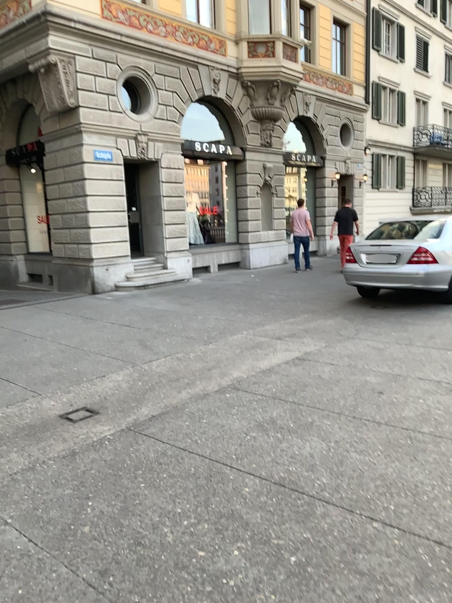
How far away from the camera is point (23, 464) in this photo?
3.23 metres

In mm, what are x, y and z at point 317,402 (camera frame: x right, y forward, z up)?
(727, 4020, -824)

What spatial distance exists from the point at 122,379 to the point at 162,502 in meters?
2.36

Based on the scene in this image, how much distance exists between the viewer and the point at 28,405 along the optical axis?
14.2 ft

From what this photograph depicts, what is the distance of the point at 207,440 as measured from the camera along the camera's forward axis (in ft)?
11.3

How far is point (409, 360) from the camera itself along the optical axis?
4.98 metres

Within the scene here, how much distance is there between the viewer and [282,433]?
11.4ft

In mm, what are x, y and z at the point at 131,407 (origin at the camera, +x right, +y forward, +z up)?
(-788, 4164, -893)

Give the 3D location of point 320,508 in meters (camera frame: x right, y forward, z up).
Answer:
(0.47, 2.55, -1.06)

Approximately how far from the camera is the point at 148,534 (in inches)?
95.0

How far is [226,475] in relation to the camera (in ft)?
9.64

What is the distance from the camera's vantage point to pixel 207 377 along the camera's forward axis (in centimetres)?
486

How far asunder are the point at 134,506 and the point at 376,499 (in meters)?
1.27

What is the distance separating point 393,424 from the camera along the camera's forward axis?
139 inches

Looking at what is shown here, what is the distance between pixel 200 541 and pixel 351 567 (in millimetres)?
682

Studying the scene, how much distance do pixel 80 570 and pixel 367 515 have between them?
53.7 inches
